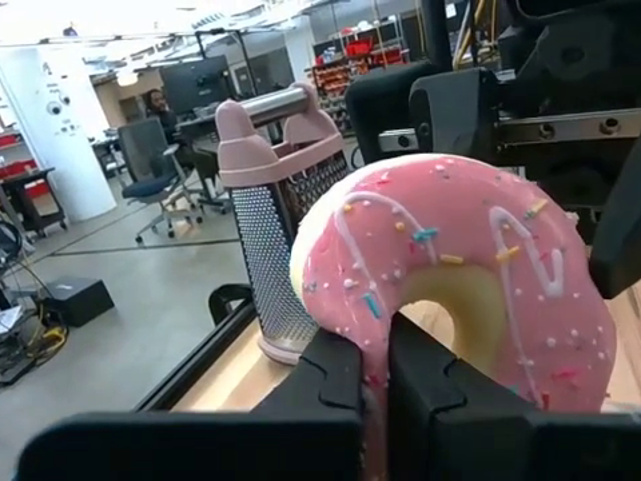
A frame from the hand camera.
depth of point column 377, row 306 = 8.8 cm.
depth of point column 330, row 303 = 8.9 cm.
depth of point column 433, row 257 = 9.2 cm.
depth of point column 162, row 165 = 446.6 cm.
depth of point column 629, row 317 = 37.4 cm.
